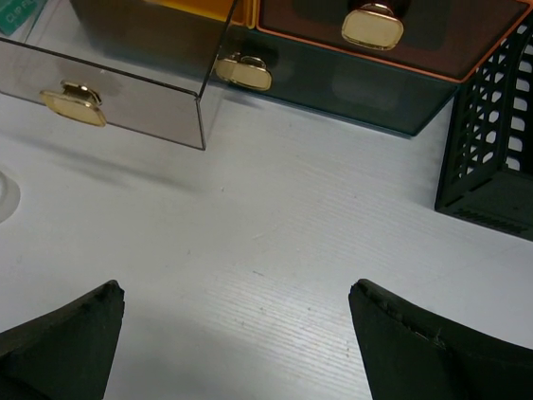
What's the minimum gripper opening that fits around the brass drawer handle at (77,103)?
~2.2 centimetres

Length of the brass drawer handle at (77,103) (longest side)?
~3.5 centimetres

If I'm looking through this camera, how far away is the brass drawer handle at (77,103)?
~21.6 centimetres

